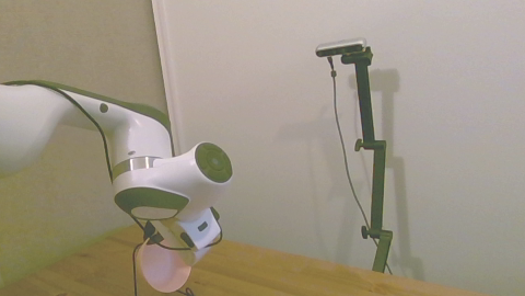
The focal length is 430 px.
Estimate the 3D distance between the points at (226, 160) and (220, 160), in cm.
1.3
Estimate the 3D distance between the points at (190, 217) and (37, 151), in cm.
28.9
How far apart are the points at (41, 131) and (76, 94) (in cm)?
10.6
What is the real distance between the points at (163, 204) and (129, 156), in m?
0.087
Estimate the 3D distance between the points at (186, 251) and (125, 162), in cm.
24.0
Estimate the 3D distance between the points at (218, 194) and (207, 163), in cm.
5.6
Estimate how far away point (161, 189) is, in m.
0.617
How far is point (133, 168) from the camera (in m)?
0.619
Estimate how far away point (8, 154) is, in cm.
46.6
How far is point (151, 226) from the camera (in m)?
0.849
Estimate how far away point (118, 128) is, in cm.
65.5
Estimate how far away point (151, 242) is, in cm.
88.4
